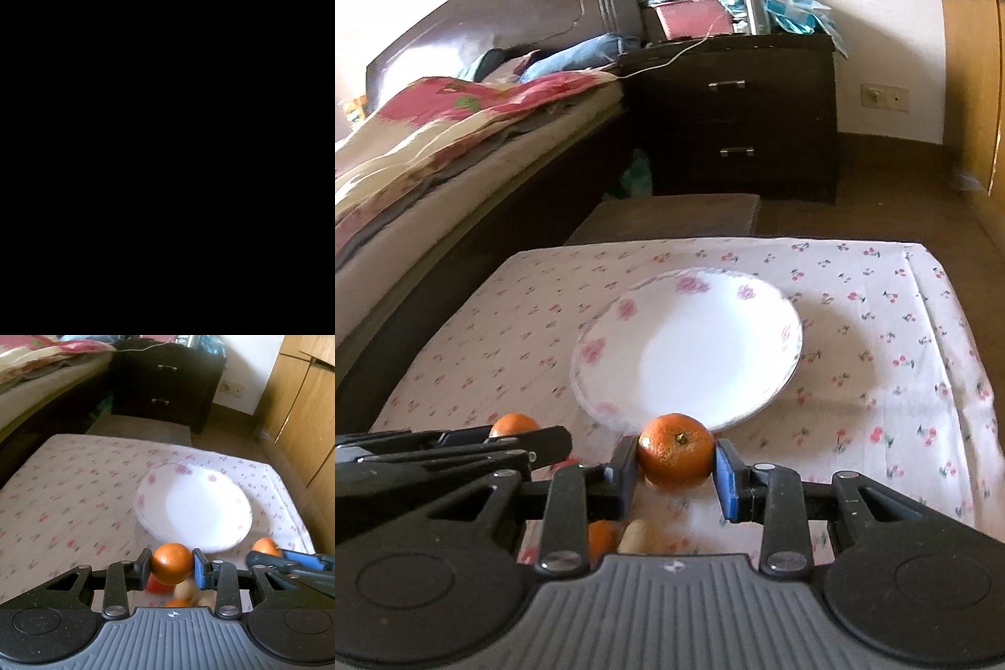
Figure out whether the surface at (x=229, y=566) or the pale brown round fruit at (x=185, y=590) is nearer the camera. the surface at (x=229, y=566)
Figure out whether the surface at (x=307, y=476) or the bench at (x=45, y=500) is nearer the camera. the bench at (x=45, y=500)
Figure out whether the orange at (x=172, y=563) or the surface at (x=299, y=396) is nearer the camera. the orange at (x=172, y=563)
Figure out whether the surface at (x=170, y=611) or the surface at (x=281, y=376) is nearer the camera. the surface at (x=170, y=611)
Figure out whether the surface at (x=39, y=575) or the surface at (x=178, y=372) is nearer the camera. the surface at (x=39, y=575)
